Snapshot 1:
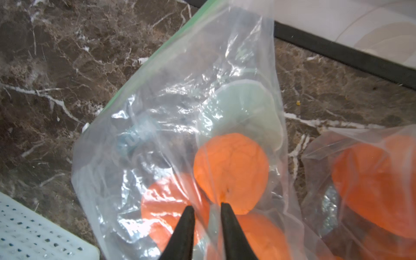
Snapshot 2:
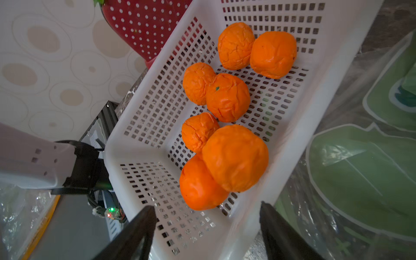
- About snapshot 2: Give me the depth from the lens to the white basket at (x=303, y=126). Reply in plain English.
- Close to 12.0 cm.
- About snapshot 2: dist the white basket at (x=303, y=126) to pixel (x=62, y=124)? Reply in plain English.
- Close to 69.6 cm.
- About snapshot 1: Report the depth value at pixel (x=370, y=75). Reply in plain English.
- 16.8 cm.
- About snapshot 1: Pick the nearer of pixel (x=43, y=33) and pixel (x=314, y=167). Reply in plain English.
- Pixel (x=314, y=167), by the look of it.
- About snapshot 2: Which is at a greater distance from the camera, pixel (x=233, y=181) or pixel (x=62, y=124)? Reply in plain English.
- Farther: pixel (x=62, y=124)
